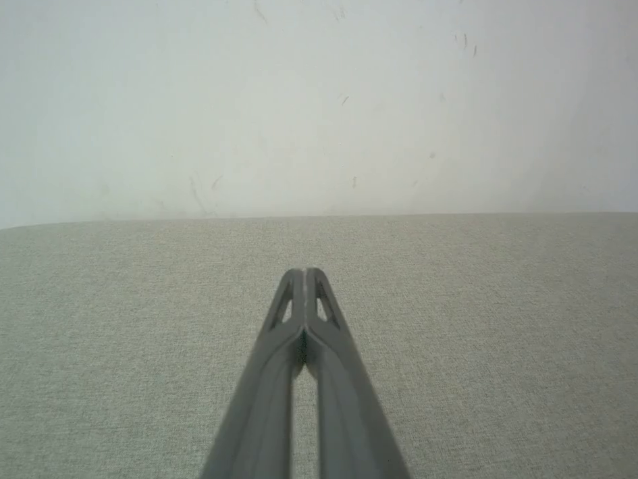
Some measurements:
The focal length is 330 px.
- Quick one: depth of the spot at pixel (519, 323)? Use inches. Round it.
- around 11 inches
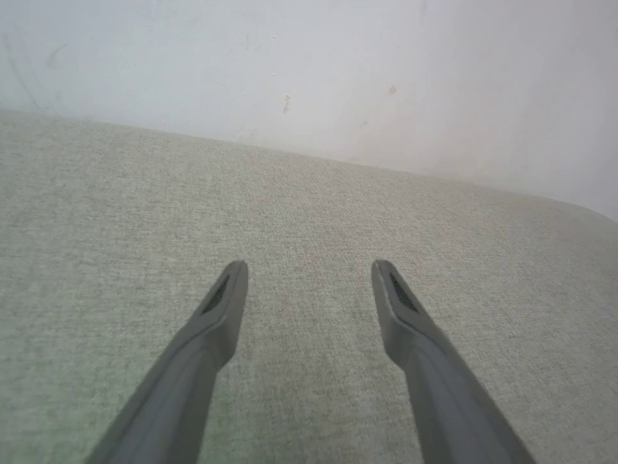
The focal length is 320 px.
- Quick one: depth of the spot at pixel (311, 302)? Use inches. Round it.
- around 6 inches
